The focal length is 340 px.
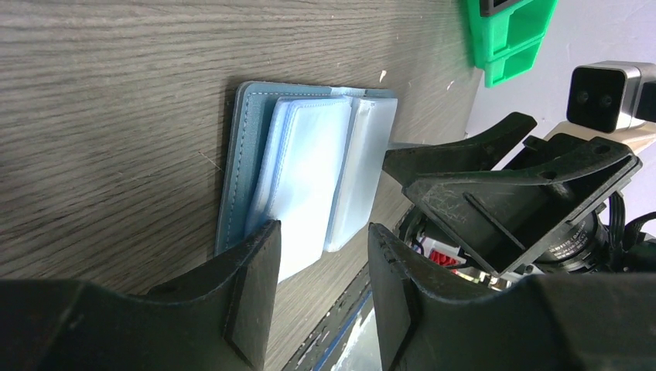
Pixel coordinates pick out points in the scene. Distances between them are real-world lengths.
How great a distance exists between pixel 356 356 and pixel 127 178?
0.432 m

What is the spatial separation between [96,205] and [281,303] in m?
0.135

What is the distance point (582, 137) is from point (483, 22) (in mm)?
170

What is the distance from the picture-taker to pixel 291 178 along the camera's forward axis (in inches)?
5.73

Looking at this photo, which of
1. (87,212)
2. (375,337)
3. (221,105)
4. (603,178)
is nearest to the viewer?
(87,212)

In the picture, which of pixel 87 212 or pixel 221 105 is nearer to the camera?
pixel 87 212

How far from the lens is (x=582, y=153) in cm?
18.9

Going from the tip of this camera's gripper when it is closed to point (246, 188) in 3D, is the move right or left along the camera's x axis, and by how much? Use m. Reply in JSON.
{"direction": "left", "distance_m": 0.029}

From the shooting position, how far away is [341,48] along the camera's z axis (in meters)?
0.165

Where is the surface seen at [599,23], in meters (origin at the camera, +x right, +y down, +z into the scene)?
(0.441, -0.267, 0.538)

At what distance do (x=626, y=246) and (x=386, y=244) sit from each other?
24.8 centimetres

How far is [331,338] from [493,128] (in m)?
0.238

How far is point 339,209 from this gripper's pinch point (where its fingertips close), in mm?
56

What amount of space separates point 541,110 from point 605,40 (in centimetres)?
13.7

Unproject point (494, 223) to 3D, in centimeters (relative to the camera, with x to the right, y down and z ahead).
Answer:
(9.8, 2.1, 19.5)

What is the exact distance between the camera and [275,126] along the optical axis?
0.125 m

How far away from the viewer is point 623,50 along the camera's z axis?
0.536 m

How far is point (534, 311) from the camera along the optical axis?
0.113 ft

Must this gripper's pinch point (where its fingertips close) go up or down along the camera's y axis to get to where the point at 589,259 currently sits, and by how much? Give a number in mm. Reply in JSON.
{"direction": "down", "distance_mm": 32}

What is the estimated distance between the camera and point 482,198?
0.192 meters

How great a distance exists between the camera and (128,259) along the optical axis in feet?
0.325

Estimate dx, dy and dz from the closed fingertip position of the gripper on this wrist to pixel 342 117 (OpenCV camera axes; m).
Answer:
(0.010, -0.053, 0.016)

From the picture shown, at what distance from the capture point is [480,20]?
14.07 inches

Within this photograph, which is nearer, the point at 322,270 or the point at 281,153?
the point at 281,153

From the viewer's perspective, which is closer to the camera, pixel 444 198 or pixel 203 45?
pixel 203 45

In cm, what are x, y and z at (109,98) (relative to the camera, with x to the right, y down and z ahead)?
(-5.3, -2.2, 8.0)

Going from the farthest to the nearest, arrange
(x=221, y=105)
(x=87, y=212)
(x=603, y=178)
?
(x=603, y=178)
(x=221, y=105)
(x=87, y=212)
